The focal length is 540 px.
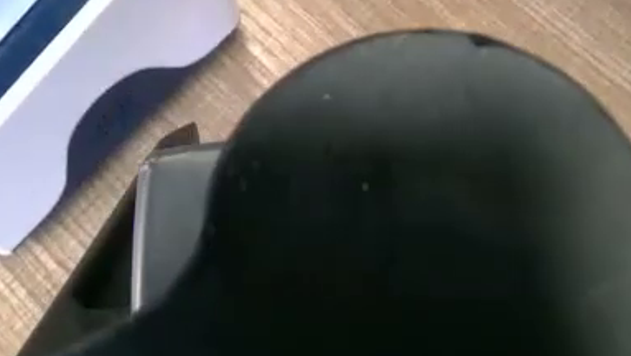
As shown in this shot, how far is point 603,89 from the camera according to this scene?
0.188 m

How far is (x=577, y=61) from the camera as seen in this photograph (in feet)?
0.627

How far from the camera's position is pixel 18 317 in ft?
0.536

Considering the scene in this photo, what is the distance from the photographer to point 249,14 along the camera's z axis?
19.3cm

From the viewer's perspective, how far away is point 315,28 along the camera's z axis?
193 millimetres
